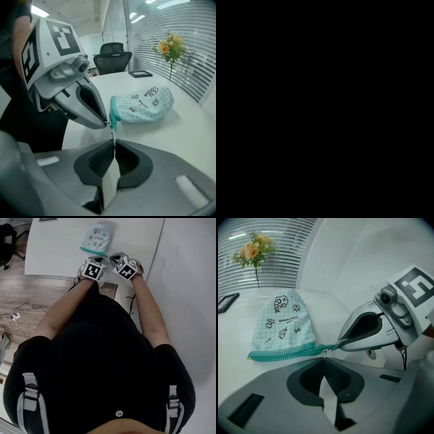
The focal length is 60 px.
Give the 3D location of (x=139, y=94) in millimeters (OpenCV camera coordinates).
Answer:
(105, -47, 197)

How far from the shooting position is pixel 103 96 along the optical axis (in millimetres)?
305

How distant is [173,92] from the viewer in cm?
24.6

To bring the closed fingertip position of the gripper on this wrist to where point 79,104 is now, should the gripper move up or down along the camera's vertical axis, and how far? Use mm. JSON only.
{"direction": "up", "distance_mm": 60}

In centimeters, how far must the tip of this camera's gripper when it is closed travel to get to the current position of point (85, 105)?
7.4

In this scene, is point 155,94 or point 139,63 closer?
point 155,94

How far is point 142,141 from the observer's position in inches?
5.46

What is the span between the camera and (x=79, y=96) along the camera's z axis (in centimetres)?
10.7

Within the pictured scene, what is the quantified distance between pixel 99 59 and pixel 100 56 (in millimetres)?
44

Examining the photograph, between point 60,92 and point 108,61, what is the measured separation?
0.92m

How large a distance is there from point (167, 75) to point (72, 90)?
644mm

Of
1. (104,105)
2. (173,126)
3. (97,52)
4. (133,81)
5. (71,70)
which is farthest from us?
(97,52)

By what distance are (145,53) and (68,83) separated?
0.87 meters

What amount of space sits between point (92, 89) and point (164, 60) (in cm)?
63.4

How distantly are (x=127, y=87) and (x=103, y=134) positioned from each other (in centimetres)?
27.2

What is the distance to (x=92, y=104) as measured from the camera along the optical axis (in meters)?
0.14

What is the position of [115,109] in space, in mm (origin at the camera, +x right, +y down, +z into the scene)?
(19, 3, 158)

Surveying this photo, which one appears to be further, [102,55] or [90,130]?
[102,55]

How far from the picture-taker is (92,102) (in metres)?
0.14

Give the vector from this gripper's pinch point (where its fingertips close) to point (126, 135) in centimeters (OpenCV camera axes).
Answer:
(4.2, 2.2, 5.4)

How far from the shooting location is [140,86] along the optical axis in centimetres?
32.1

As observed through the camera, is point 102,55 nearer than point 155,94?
No

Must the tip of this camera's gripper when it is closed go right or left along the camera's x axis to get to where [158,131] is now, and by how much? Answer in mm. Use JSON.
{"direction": "right", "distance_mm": 138}

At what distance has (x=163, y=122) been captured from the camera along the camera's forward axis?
0.520 feet

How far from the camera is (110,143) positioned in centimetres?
9.3

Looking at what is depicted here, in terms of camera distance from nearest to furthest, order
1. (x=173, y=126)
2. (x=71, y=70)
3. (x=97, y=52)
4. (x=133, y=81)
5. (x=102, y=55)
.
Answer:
(x=71, y=70), (x=173, y=126), (x=133, y=81), (x=102, y=55), (x=97, y=52)

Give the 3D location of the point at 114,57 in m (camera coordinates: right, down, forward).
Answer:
(0.067, -0.668, 0.725)
